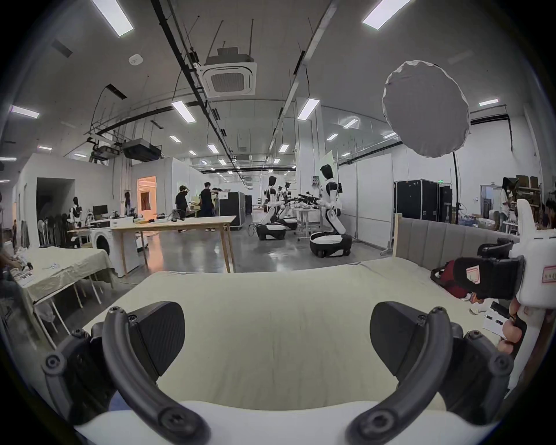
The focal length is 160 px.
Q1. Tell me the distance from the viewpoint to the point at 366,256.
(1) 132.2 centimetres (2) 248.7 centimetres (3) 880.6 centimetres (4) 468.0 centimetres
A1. 2

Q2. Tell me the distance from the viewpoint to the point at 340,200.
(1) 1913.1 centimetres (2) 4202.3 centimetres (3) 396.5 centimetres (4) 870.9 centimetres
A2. 3

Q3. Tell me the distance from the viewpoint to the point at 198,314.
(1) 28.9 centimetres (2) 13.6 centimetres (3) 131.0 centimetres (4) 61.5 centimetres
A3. 4

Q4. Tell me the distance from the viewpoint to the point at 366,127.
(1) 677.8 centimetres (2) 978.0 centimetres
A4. 1

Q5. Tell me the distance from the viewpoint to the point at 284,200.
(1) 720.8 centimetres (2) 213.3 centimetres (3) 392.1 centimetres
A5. 3

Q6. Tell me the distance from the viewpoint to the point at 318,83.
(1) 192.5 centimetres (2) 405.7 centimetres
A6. 2

